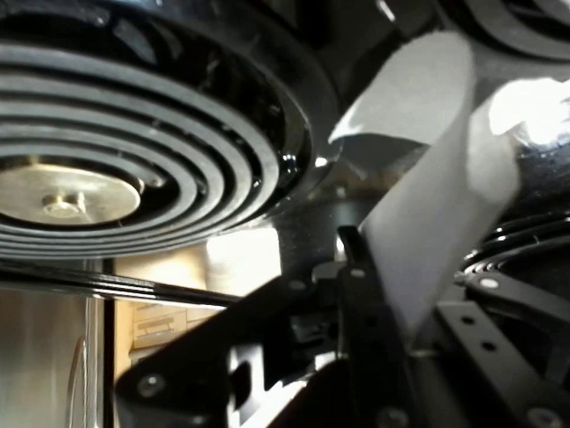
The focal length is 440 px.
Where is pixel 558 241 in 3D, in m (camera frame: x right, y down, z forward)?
(0.245, 0.025, 0.390)

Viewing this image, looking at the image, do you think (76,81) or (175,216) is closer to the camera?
(76,81)

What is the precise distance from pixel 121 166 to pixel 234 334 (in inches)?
3.53

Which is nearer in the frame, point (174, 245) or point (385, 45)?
point (385, 45)

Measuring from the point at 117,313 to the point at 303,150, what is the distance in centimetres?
210.5

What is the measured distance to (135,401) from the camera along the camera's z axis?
8.2 cm

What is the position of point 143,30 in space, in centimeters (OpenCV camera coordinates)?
(-3.6, -4.7, 11.1)

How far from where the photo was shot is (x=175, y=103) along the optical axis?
0.436ft

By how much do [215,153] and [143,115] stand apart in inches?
1.36

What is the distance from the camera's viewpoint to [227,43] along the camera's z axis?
0.120 meters

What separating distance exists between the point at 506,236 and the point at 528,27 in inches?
13.11

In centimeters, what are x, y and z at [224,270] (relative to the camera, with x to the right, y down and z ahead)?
(-5.5, 5.1, 39.2)

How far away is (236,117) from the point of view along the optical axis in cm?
14.1

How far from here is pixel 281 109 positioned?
15.5 centimetres

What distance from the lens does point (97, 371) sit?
1935mm

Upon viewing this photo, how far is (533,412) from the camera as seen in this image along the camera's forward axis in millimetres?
72

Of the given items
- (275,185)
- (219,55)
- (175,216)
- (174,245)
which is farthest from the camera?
(174,245)

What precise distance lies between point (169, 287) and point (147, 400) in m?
0.358

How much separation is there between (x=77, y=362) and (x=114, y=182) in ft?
7.072

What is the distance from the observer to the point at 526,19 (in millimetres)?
119

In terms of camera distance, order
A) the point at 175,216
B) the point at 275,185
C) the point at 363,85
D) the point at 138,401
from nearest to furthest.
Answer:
the point at 138,401, the point at 363,85, the point at 275,185, the point at 175,216

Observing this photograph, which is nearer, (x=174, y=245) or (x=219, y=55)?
(x=219, y=55)

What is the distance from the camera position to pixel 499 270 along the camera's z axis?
1.383ft
